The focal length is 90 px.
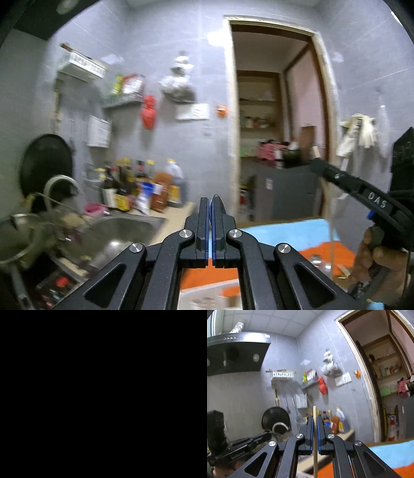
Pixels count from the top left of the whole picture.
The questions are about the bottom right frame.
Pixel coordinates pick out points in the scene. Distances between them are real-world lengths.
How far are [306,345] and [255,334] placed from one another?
83.4cm

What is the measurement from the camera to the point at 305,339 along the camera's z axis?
3.878 ft

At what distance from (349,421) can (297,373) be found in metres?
0.882

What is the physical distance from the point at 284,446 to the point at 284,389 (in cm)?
98.1

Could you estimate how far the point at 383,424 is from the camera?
106.8 cm

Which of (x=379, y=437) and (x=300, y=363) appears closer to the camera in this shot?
(x=379, y=437)

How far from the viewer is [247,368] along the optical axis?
70.3cm

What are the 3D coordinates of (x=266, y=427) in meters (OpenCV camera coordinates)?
(-0.419, 0.314, 0.709)

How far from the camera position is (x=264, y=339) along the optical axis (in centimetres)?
50.5

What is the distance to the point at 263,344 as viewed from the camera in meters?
0.495

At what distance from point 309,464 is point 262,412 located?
2.143 ft

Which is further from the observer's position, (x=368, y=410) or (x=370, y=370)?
(x=370, y=370)

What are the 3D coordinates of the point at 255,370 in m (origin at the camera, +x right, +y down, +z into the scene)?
(-0.608, -0.259, 0.807)

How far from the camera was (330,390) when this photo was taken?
36.48 inches

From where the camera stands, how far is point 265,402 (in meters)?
0.822

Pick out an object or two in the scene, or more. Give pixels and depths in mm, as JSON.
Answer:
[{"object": "grey-tiled kitchen wall", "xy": [286, 348], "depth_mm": 1173}]

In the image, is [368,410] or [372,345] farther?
[372,345]

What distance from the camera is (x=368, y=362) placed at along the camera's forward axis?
4.139 ft
